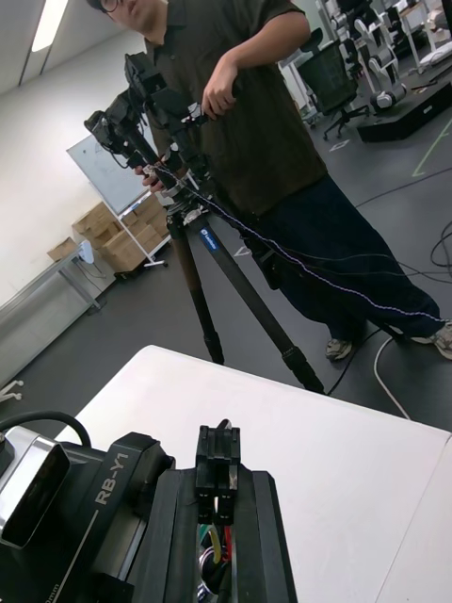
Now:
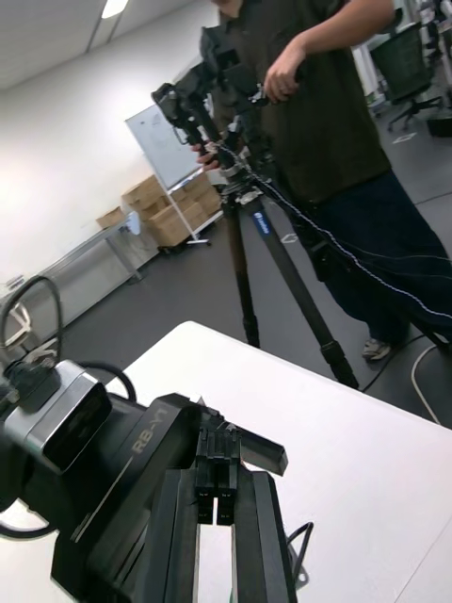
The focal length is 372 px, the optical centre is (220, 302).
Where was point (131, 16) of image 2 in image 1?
[61, 48]
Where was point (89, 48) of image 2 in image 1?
[21, 81]
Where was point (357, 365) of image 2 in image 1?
[321, 366]
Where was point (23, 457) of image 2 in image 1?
out of view
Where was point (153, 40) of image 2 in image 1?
[86, 69]
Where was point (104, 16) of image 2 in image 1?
[35, 49]
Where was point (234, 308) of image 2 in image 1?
[197, 326]
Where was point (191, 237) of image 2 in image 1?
[147, 260]
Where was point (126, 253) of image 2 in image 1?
[82, 284]
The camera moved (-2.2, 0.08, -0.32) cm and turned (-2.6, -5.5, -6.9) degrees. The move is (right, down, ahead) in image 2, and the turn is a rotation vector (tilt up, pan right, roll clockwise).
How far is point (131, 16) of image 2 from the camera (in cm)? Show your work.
Same point in image 1: (61, 48)
Lens distortion: too large to triangulate
Depth ~ 506.5 cm
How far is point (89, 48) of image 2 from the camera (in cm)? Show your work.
Same point in image 1: (21, 81)
Lens distortion: small
With the camera's turn undone = (21, 81) rotated by (2.6, 5.5, 6.9) degrees = (88, 47)
Disparity in x = 88 - 89 = -1 px, too small to triangulate
Depth ~ 501.6 cm
